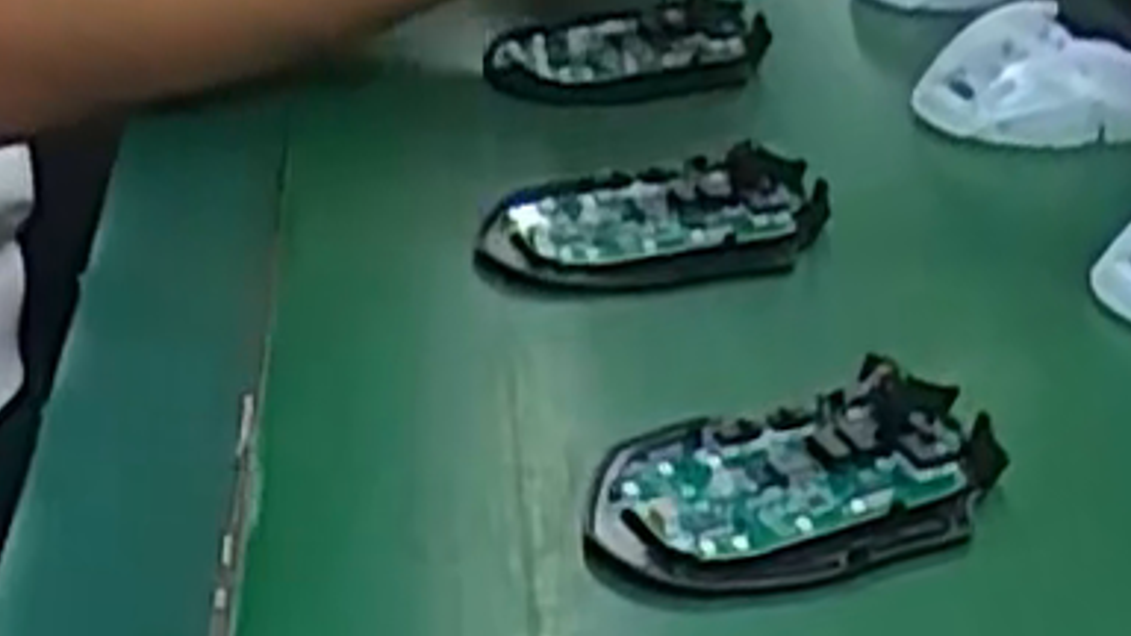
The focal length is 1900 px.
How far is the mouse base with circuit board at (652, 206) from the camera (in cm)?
62.7
